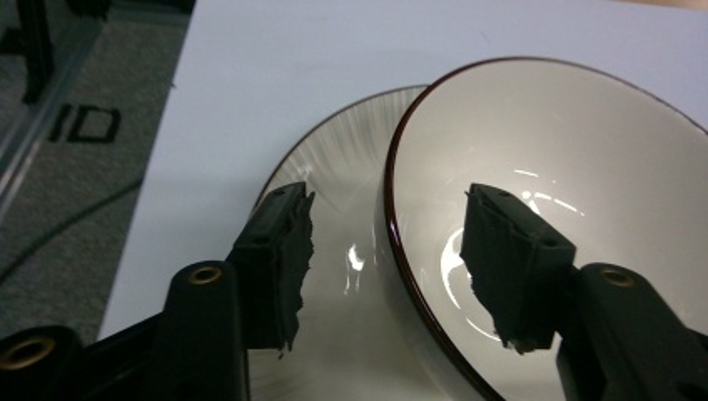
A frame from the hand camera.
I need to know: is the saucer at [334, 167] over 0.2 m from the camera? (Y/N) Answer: N
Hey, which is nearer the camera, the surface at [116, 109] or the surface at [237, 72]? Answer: The nearer one is the surface at [237, 72].
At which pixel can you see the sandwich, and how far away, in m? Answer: This image doesn't seem to have a sandwich in it.
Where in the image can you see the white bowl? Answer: [576, 192]
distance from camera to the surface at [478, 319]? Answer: I'd estimate 0.143 m.
